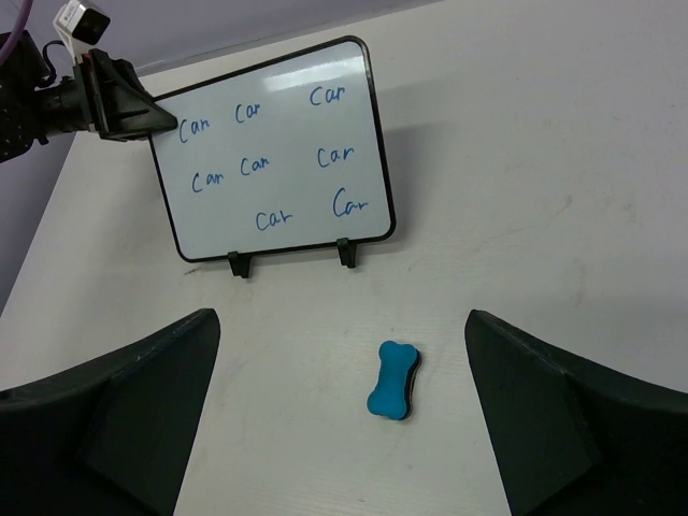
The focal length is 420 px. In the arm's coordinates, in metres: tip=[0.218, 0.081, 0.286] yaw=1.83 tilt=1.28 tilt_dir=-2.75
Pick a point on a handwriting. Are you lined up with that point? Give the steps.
Handwriting: at (349, 206)
Spot straight below the gripper: (462, 383)
Offset right in the picture ≈ -0.095 m
Offset up in the picture ≈ 0.188 m
Picture right, in the arm's axes = (cos(yaw), sin(yaw)) = (cos(1.83), sin(1.83)) = (-0.256, 0.967)
Picture up, in the arm's axes = (-sin(yaw), cos(yaw)) = (-0.967, -0.256)
Move = offset right × picture right + offset up × picture up = -0.095 × (-0.256, 0.967) + 0.188 × (-0.967, -0.256) = (-0.157, -0.140) m
Goal = tip + move = (0.218, 0.081) + (-0.157, -0.140) = (0.061, -0.059) m
Length of the move = √((-0.157)² + (-0.140)²) = 0.210 m
Lined up (within 0.02 m)? 0.210 ≥ 0.02, so no
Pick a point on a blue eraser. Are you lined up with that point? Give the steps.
Blue eraser: at (400, 359)
Spot straight below the gripper: (462, 383)
Offset right in the picture ≈ -0.053 m
Offset up in the picture ≈ 0.022 m
Picture right, in the arm's axes = (cos(yaw), sin(yaw)) = (cos(1.83), sin(1.83)) = (-0.256, 0.967)
Picture up, in the arm's axes = (-sin(yaw), cos(yaw)) = (-0.967, -0.256)
Move = offset right × picture right + offset up × picture up = -0.053 × (-0.256, 0.967) + 0.022 × (-0.967, -0.256) = (-0.008, -0.057) m
Goal = tip + move = (0.218, 0.081) + (-0.008, -0.057) = (0.210, 0.024) m
Length of the move = √((-0.008)² + (-0.057)²) = 0.058 m
Lined up (within 0.02 m)? 0.058 ≥ 0.02, so no
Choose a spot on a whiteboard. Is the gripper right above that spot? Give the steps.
Whiteboard: at (271, 166)
Spot straight below the gripper: (462, 383)
Offset right in the picture ≈ -0.175 m
Offset up in the picture ≈ 0.238 m
Picture right, in the arm's axes = (cos(yaw), sin(yaw)) = (cos(1.83), sin(1.83)) = (-0.256, 0.967)
Picture up, in the arm's axes = (-sin(yaw), cos(yaw)) = (-0.967, -0.256)
Move = offset right × picture right + offset up × picture up = -0.175 × (-0.256, 0.967) + 0.238 × (-0.967, -0.256) = (-0.185, -0.230) m
Goal = tip + move = (0.218, 0.081) + (-0.185, -0.230) = (0.033, -0.149) m
Length of the move = √((-0.185)² + (-0.230)²) = 0.295 m
Lined up (within 0.02 m)? 0.295 ≥ 0.02, so no
